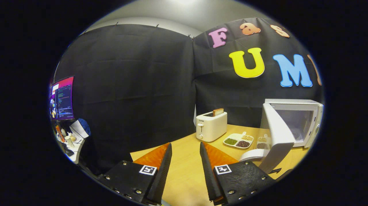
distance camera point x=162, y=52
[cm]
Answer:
Estimated at 75.4 cm.
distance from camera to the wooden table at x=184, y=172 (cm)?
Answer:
26.9 cm.
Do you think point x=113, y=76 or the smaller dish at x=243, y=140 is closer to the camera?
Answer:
Pretty sure it's the smaller dish at x=243, y=140.
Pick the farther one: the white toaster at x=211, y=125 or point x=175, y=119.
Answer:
It's point x=175, y=119.
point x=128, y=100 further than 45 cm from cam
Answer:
Yes
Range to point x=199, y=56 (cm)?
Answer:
Roughly 95.0 cm from the viewpoint.
